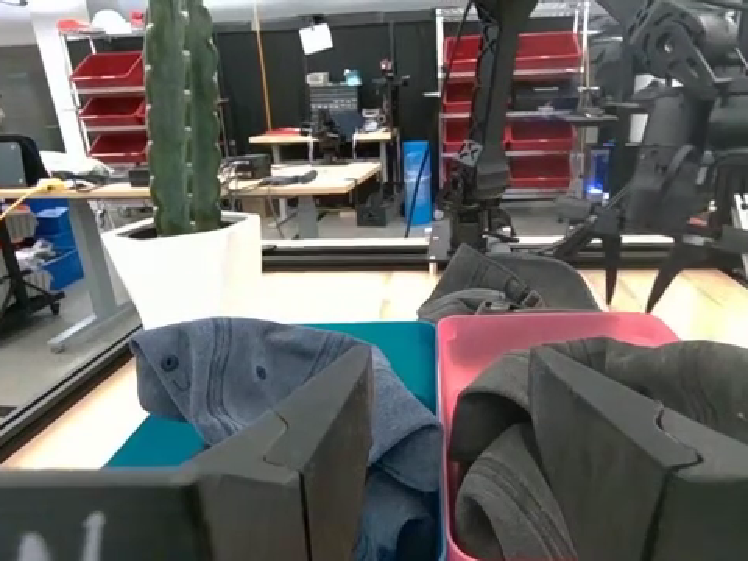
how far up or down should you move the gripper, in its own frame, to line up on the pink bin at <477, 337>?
You'd move 5.1 in down.
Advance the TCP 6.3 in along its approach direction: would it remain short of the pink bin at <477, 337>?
Yes
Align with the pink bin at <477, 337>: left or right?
Confirmed: right.
